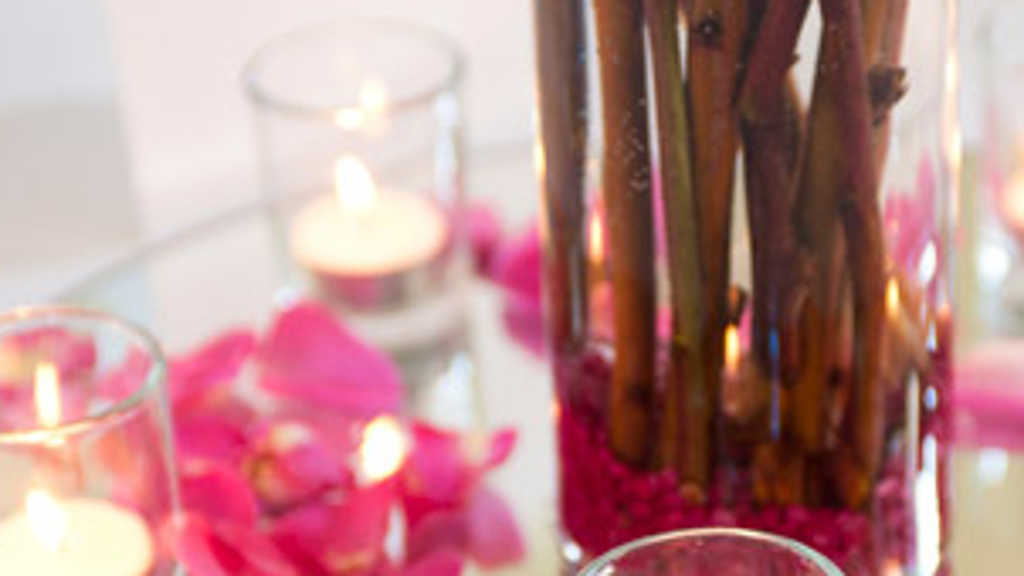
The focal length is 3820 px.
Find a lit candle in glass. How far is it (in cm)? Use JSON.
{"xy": [364, 235], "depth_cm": 92.6}
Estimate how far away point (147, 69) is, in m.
1.00
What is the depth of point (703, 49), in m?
0.72
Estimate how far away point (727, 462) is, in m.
0.77
